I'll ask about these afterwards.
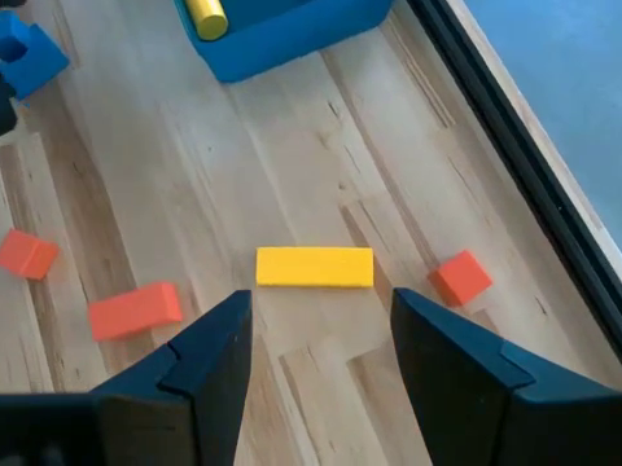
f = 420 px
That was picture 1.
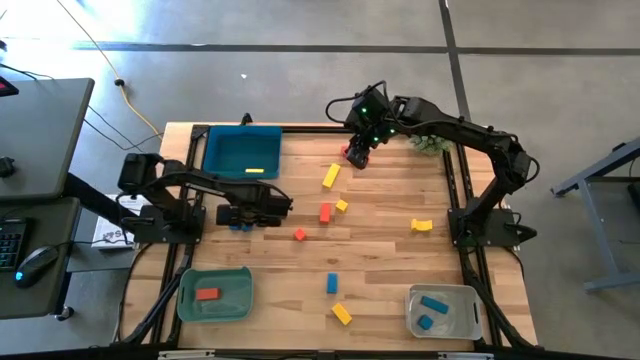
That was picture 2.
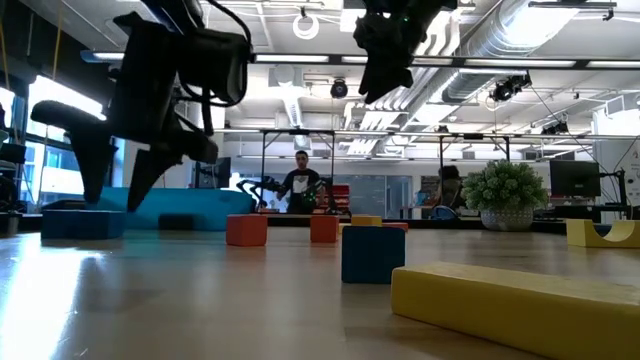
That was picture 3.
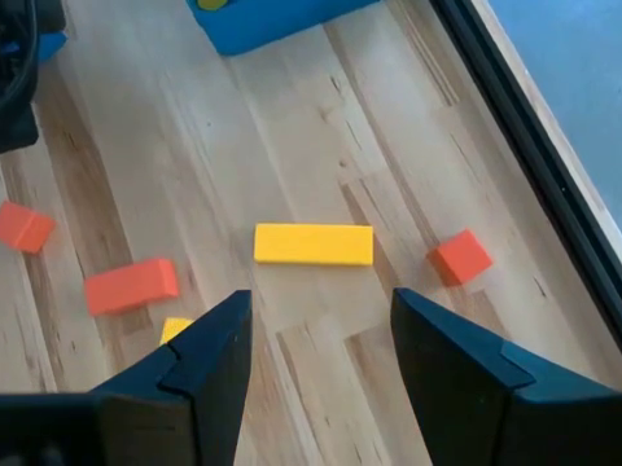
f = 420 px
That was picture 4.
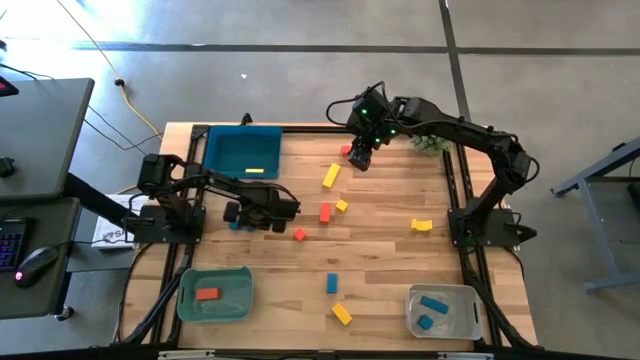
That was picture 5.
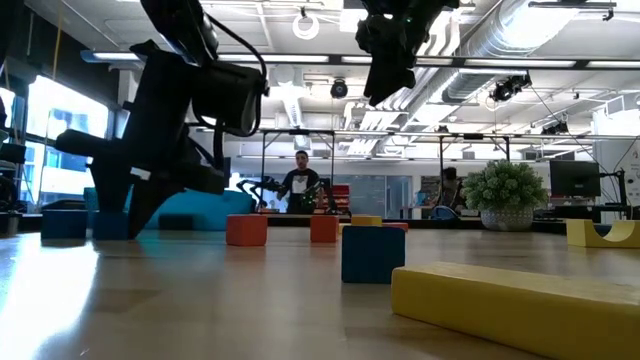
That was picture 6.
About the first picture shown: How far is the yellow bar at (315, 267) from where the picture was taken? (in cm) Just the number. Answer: 32.6
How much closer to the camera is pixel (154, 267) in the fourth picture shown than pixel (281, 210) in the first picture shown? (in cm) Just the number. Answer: 4.7
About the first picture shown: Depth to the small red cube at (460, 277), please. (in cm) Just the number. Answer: 30.6
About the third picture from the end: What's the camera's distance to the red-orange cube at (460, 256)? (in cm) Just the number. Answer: 30.4
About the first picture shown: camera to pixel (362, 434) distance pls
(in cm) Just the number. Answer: 31.2
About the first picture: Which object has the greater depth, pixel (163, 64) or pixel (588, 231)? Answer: pixel (163, 64)
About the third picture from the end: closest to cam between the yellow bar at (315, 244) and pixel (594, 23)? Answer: yellow bar at (315, 244)
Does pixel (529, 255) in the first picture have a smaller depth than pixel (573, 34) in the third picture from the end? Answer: yes
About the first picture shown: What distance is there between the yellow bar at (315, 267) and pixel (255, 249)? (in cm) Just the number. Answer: 5.4
